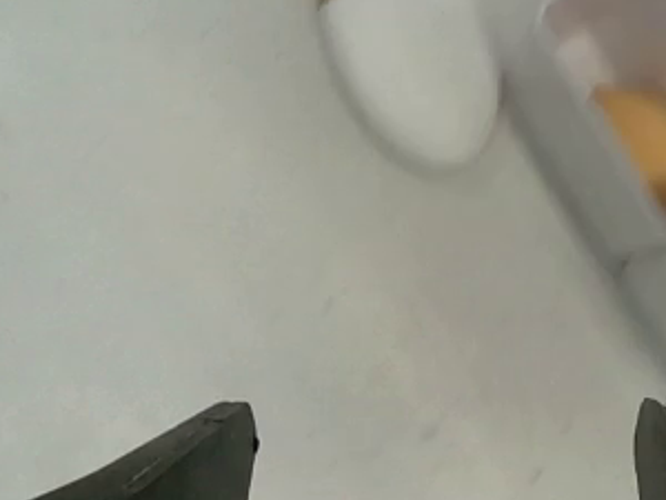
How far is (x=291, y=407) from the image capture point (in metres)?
0.34

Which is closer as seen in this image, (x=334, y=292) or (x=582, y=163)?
(x=582, y=163)

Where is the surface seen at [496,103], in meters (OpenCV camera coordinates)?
(0.065, -0.058, 0.344)

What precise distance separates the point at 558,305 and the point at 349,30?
0.14 metres

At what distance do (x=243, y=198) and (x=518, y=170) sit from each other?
111mm

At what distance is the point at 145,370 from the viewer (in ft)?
1.13

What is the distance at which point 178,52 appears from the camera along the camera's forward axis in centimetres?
36.1

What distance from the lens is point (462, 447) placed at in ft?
1.12

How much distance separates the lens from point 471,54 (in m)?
0.34

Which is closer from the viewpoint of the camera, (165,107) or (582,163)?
(582,163)

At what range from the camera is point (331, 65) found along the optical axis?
1.184 feet

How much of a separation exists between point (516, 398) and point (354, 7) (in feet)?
0.54

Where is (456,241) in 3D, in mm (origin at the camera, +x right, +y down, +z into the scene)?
(50, -4, 352)

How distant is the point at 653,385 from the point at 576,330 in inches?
1.62

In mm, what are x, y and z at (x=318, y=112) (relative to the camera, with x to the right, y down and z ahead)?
(-4, -54, 358)

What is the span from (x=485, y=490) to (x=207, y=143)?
17.5cm

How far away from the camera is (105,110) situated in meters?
0.36

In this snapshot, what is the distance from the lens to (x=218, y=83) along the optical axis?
35.9cm

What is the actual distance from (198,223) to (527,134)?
5.34 inches

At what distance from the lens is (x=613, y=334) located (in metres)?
0.35
